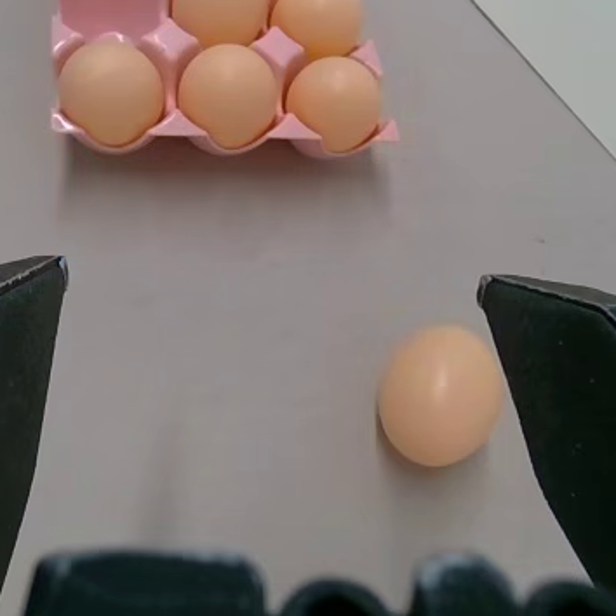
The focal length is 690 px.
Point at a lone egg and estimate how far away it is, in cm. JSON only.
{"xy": [441, 395], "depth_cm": 21.2}
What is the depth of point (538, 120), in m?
0.344
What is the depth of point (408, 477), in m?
0.222
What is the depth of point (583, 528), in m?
0.077
